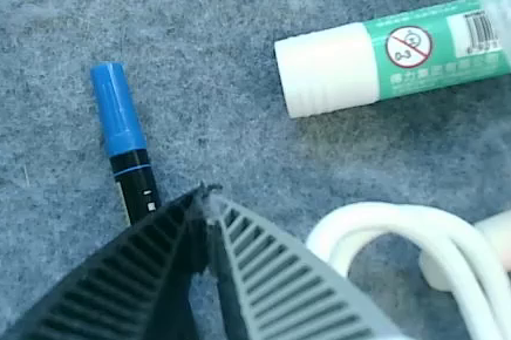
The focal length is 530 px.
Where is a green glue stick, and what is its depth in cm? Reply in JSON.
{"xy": [438, 46], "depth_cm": 11.8}
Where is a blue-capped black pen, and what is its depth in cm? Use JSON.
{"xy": [123, 136], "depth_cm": 13.4}
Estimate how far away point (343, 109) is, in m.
0.135
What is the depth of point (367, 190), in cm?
13.2
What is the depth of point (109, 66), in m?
0.138
